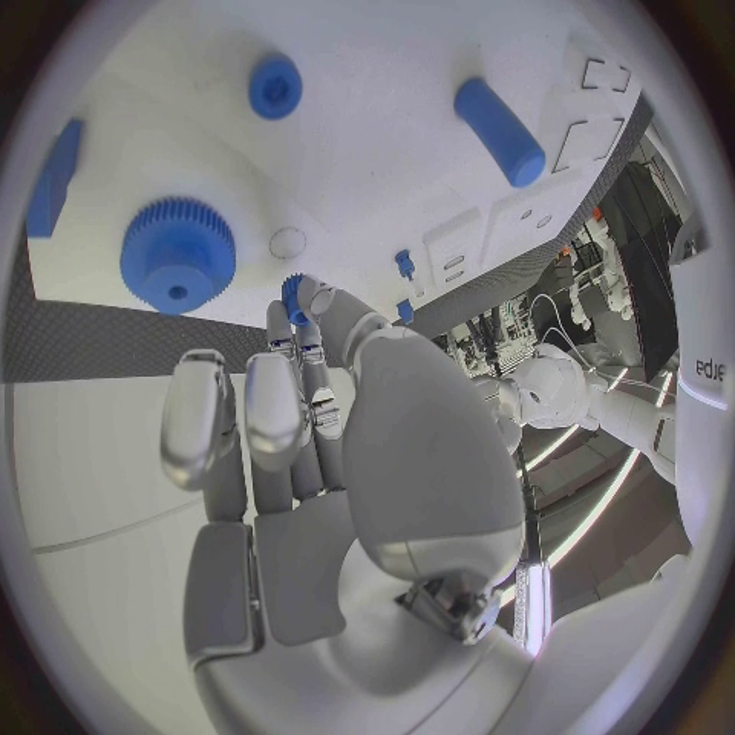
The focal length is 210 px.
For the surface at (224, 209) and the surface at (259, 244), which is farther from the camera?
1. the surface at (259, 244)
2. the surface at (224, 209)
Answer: 1
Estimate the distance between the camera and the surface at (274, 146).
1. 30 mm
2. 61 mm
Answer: 2
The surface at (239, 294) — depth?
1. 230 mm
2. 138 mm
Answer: 2
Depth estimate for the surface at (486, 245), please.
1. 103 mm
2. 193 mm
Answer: 2
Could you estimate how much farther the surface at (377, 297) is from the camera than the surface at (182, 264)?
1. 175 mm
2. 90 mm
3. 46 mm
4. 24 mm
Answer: 1
